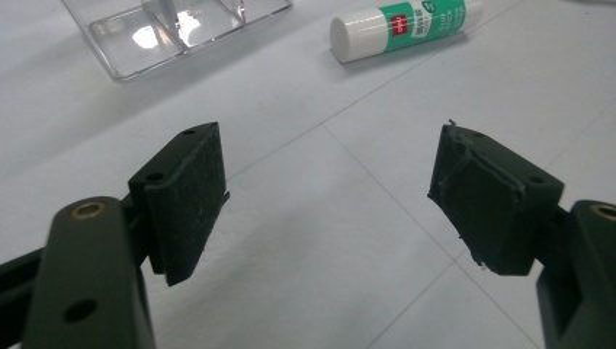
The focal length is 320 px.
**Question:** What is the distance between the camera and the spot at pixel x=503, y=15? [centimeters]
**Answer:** 22.5

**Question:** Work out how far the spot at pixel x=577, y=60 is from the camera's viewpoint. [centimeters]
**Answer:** 20.7

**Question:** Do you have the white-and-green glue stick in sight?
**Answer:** yep

